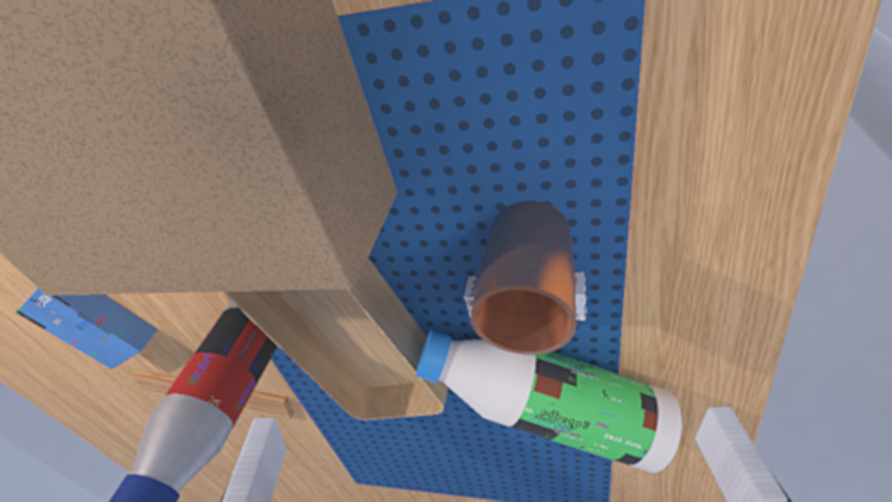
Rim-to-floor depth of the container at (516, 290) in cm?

6.0 cm

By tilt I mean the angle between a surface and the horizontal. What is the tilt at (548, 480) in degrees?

0°

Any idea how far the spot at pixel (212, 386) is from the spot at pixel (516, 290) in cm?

18.7 cm

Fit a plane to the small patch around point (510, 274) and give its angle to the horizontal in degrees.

90°

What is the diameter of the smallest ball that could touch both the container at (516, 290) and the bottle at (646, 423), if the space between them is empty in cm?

5.2 cm

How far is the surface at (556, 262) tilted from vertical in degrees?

1°

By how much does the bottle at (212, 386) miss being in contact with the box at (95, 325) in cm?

9.2 cm

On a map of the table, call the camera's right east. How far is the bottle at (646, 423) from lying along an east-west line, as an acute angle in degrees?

16°

